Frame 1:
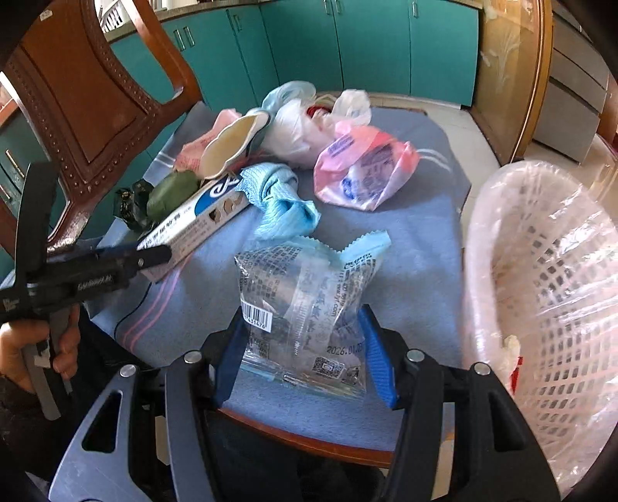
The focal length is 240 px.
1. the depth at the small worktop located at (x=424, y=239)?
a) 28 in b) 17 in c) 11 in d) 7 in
d)
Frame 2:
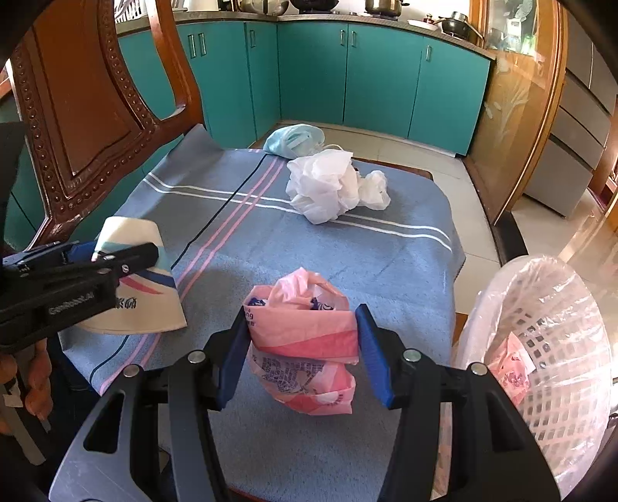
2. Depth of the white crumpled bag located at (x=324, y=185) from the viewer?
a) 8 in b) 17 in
a)
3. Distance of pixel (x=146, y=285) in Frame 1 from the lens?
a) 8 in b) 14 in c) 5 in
a)
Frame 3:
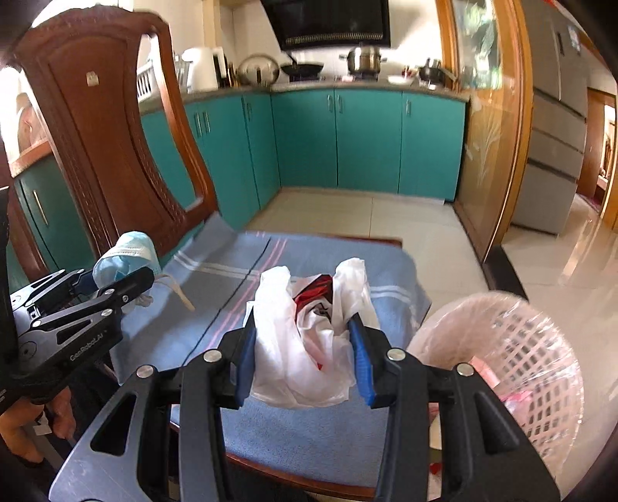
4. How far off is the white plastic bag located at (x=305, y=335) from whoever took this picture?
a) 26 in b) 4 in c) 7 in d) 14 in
b)
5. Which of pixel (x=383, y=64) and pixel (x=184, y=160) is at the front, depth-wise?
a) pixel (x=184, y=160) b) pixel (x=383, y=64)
a)
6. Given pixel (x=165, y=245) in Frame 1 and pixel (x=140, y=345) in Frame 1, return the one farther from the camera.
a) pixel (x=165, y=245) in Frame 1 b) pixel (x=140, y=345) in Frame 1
a)
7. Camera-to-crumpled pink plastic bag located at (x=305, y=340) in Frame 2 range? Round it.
4 in.
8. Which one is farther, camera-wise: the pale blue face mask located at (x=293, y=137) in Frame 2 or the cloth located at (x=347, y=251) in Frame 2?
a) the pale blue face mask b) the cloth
a)
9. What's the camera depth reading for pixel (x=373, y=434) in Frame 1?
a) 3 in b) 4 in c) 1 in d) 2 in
b)
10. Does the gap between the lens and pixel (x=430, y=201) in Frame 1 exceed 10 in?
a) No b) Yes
a)
